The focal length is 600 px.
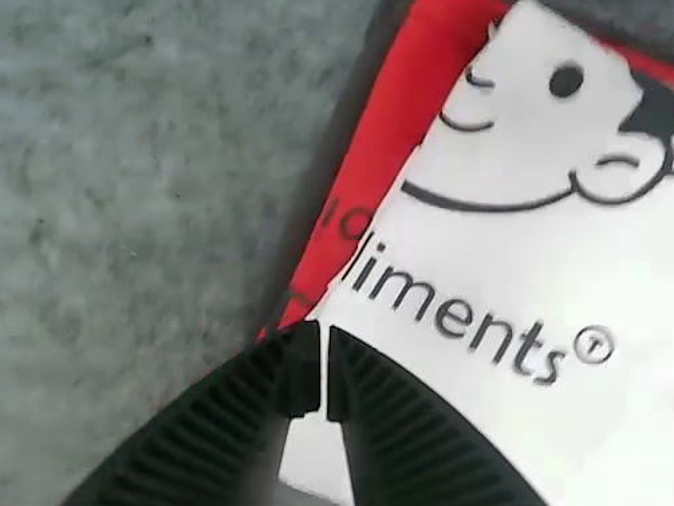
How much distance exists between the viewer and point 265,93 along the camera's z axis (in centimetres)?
21.6

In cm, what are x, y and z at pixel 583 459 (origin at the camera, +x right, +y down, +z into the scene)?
(7.9, 6.6, 19.2)

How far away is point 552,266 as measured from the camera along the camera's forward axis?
0.186 m

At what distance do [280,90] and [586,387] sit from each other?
0.473ft

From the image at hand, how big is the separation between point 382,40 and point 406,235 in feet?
0.248

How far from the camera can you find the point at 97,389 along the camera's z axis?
0.243 metres

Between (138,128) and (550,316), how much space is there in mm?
155

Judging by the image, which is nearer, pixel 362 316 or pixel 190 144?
pixel 362 316

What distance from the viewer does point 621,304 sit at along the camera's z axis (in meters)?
0.185

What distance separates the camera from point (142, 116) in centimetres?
21.6

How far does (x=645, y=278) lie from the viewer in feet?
0.593

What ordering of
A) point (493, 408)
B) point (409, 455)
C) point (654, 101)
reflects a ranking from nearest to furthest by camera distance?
point (409, 455) → point (654, 101) → point (493, 408)

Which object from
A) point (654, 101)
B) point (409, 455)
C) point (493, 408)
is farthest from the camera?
point (493, 408)

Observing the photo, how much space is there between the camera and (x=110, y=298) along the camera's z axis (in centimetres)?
23.4

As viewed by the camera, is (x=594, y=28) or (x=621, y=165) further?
(x=594, y=28)

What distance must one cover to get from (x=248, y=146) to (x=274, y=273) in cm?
4.9

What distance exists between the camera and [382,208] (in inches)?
7.61

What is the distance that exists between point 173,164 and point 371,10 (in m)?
0.090

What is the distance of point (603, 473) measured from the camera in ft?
0.628

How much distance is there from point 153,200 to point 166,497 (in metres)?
0.156

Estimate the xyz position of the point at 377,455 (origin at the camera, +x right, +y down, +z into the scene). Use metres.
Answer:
(0.006, 0.032, 0.095)

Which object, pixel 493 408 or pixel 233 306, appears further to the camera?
pixel 233 306

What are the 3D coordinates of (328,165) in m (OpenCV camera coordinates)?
(-0.003, -0.032, 0.224)
